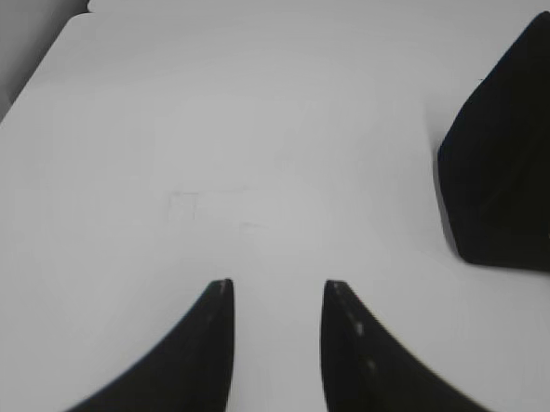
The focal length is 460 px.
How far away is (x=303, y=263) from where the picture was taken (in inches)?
14.63

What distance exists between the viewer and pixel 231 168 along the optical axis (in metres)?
0.440

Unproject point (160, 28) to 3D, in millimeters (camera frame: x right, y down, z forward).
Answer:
(-154, -239, 609)

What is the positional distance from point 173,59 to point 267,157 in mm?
208

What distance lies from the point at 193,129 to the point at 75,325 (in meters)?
0.227

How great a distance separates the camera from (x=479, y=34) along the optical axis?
0.628m

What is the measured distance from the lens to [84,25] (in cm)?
60.4

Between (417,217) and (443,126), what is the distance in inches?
5.46

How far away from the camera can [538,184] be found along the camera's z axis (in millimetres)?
317

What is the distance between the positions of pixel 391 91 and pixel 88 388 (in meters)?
0.429

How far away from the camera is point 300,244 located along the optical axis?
0.384 meters

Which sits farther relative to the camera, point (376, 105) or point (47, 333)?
point (376, 105)

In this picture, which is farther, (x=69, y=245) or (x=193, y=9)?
(x=193, y=9)

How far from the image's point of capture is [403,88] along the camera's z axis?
0.538m

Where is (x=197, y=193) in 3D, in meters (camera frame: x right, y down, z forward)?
(-0.071, -0.011, 0.416)

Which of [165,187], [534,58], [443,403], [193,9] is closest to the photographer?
[443,403]

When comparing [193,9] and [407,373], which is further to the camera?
[193,9]

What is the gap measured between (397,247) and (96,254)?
0.247 meters

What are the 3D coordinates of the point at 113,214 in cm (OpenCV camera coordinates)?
(-14.0, 0.7, 39.7)

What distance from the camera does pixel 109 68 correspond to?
541mm

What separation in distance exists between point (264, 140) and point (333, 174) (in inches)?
3.21

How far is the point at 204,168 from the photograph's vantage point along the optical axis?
1.437ft

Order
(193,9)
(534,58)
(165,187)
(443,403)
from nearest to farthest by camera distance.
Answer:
(443,403) < (534,58) < (165,187) < (193,9)
